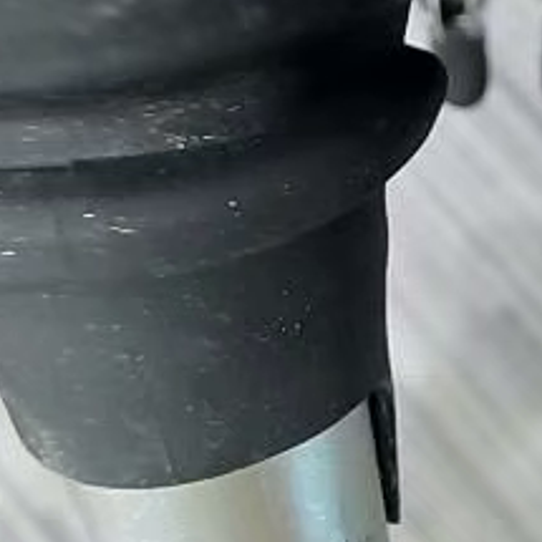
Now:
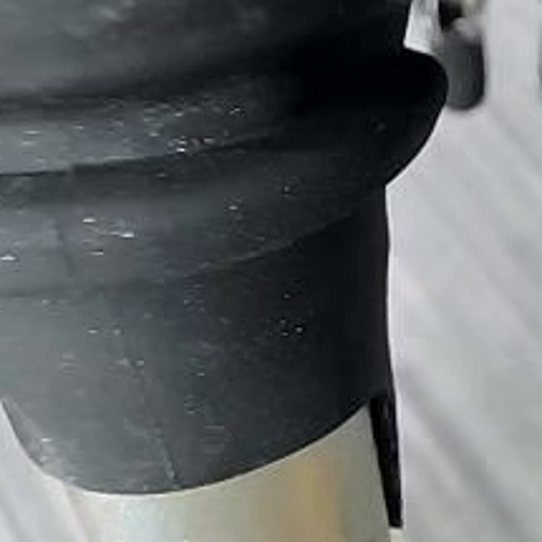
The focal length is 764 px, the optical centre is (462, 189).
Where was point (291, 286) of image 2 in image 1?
on the gripper
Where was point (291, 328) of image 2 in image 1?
on the gripper
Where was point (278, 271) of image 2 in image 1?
on the gripper
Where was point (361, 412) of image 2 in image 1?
on the gripper
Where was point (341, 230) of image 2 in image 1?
on the gripper
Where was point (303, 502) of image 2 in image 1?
on the gripper
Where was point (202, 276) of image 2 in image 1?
on the gripper
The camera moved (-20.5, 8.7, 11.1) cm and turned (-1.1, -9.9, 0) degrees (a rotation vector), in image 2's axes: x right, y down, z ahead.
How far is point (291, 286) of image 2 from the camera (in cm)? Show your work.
Match in image 1: it moves with the camera, so can't triangulate
Depth ~ 6.6 cm
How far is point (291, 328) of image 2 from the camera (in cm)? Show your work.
Match in image 1: it moves with the camera, so can't triangulate
Depth ~ 6.8 cm
